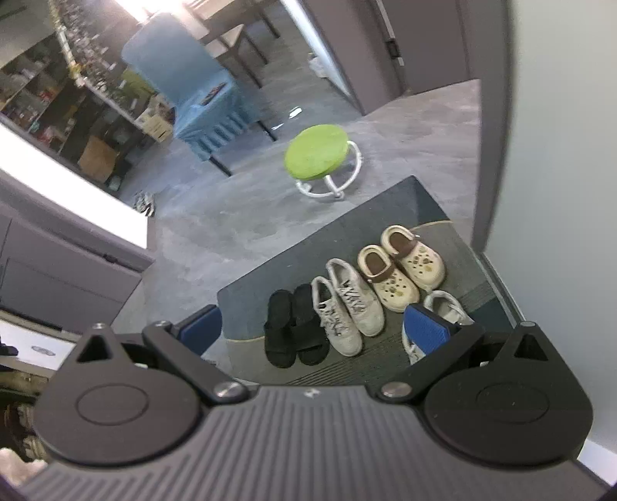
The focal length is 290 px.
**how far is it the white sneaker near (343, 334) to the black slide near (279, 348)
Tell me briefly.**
Approximately 254 millimetres.

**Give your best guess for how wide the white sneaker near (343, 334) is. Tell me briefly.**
Just about 93 millimetres.

